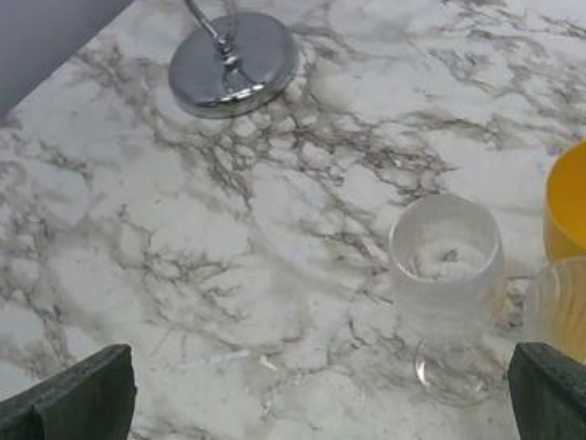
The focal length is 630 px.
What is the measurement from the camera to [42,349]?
0.58 metres

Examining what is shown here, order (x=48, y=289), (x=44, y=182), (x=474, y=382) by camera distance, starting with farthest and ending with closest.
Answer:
1. (x=44, y=182)
2. (x=48, y=289)
3. (x=474, y=382)

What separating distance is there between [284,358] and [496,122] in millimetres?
295

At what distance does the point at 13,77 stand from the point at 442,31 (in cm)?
52.4

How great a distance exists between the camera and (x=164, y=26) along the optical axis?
0.81 metres

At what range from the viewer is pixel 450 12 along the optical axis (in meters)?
0.69

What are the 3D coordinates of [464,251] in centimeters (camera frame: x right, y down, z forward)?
(9.4, 1.7, 33.8)

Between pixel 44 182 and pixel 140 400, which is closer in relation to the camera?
pixel 140 400

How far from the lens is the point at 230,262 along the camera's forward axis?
0.58 metres

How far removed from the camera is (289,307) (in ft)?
1.76

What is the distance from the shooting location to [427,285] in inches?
12.41

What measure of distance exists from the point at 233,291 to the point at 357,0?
382 mm

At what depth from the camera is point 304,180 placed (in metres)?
0.61

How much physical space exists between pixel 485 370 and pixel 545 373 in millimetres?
363

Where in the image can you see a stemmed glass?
[447,289]

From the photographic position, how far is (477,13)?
679 millimetres

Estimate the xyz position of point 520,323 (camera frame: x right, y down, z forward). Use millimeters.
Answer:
(176, 80, 471)

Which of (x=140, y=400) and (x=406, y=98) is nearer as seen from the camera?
(x=140, y=400)
